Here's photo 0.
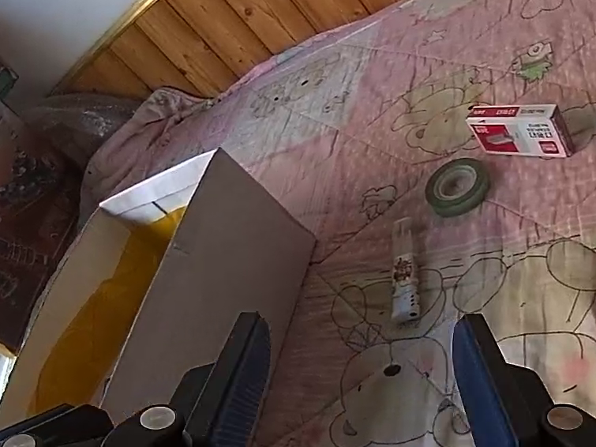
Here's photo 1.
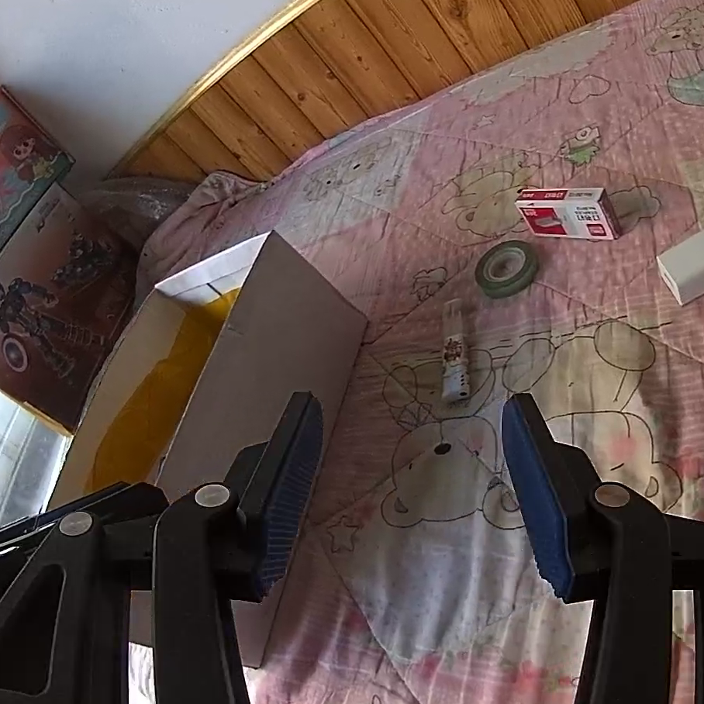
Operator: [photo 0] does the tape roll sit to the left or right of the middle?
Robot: right
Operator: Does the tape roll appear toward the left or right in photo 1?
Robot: right
